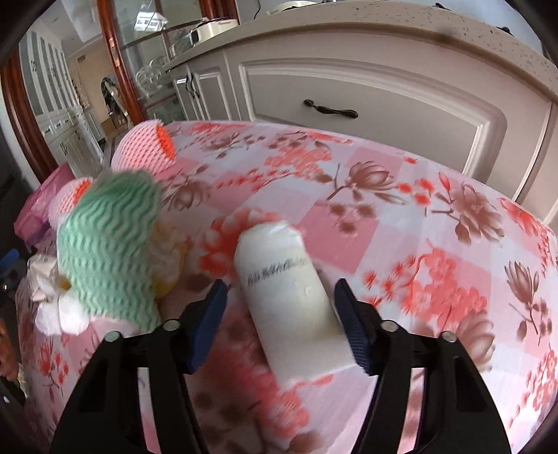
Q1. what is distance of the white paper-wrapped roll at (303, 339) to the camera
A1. It's roughly 3.7 inches from the lens.

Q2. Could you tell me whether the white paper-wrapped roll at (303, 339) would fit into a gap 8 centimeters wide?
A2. yep

